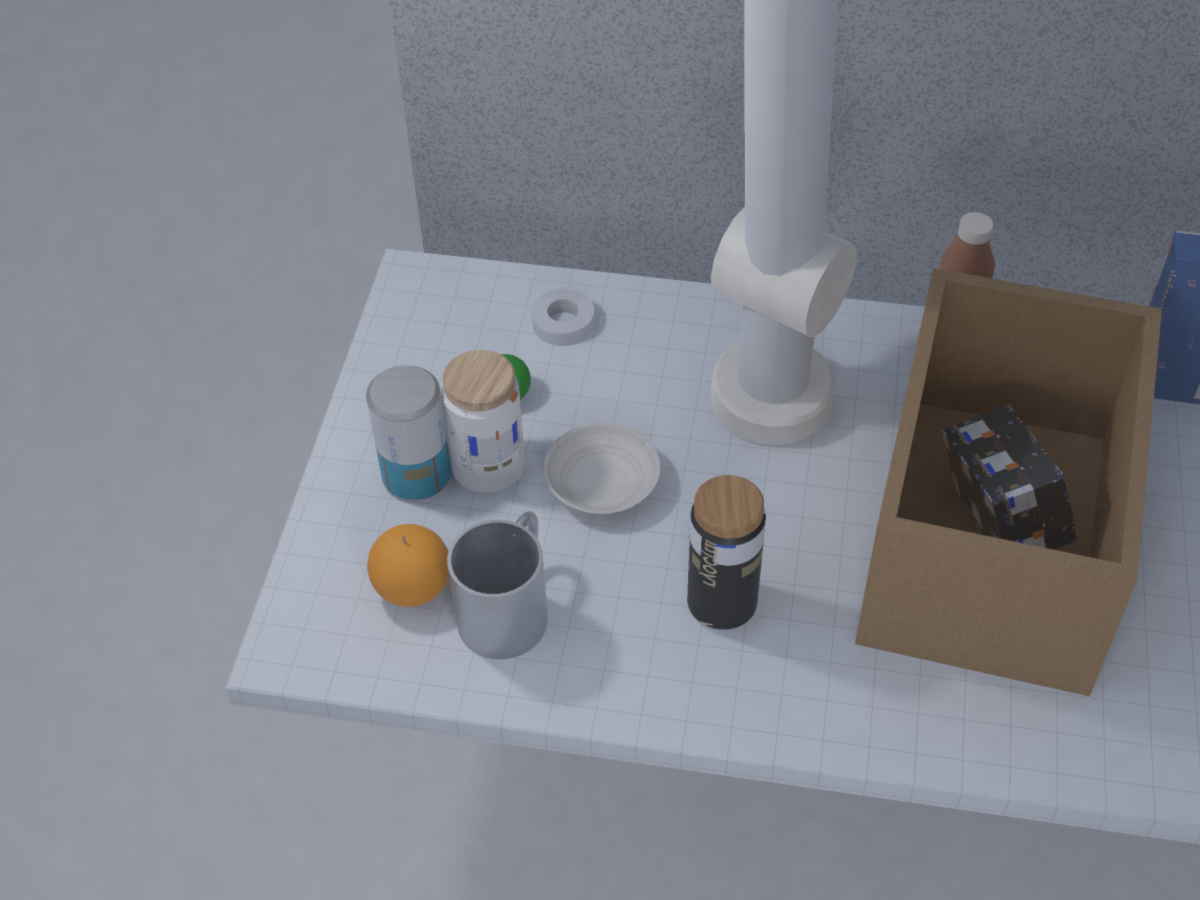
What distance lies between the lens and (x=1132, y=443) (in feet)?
4.381

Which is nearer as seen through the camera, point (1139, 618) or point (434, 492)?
point (1139, 618)

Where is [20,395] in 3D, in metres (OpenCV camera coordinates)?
(-0.880, -0.083, 2.479)

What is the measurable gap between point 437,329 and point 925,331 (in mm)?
512

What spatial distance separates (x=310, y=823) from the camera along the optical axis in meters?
2.018

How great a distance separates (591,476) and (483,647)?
216 mm

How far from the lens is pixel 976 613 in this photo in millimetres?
1334

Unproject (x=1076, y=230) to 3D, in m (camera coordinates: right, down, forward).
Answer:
(0.513, -0.236, 1.756)

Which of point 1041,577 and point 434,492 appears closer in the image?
point 1041,577

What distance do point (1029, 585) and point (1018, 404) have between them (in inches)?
12.10

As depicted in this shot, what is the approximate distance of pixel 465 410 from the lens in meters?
1.441

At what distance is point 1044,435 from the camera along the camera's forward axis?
5.107 feet

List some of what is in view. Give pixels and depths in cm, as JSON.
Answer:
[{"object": "bowl", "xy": [601, 468], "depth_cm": 153.9}, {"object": "box", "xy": [1010, 480], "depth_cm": 139.1}]

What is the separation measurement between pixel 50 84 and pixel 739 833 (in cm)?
188.9

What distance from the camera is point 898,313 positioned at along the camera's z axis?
1.667 m

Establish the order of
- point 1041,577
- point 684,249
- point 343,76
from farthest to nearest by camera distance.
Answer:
point 343,76 > point 684,249 > point 1041,577

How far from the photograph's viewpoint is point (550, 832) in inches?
78.93

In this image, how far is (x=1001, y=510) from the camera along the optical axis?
1.379 m
